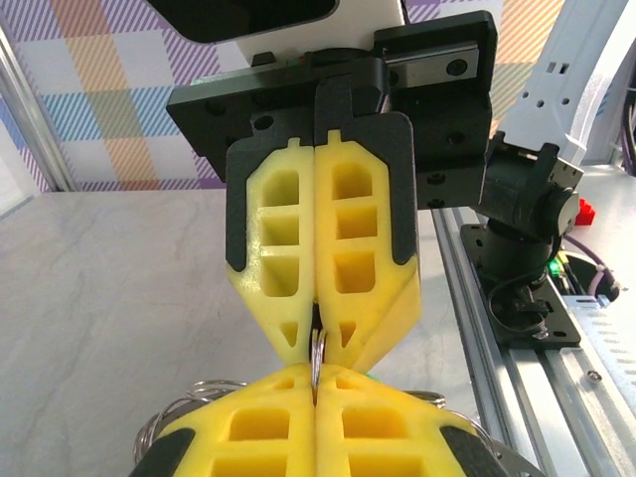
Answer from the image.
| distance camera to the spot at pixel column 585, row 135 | 12.8 inches |
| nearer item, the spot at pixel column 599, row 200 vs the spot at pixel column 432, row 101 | the spot at pixel column 432, row 101 |
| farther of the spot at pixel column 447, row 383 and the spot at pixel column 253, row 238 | the spot at pixel column 447, row 383 |
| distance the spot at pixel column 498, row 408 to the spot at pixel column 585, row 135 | 9.3 inches |
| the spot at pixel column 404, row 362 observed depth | 13.6 inches |
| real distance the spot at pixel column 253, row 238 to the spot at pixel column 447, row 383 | 11.1 inches |
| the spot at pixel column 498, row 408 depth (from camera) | 12.0 inches |
